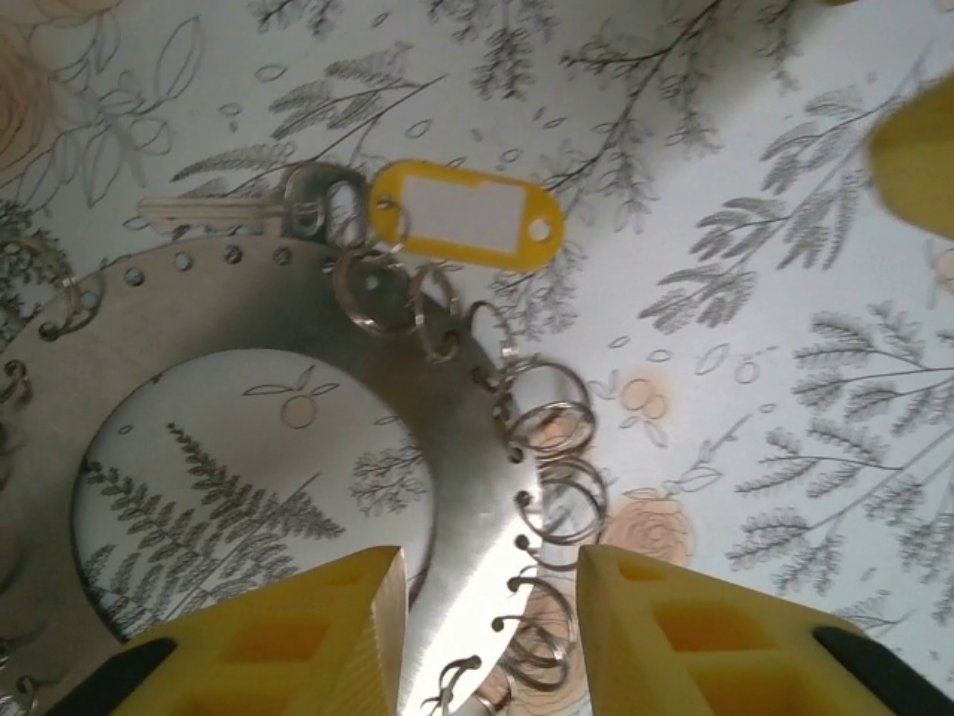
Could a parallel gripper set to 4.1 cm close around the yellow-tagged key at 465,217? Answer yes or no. yes
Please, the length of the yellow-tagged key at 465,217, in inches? approximately 1.9 in
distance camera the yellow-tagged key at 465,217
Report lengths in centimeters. approximately 14.4 cm
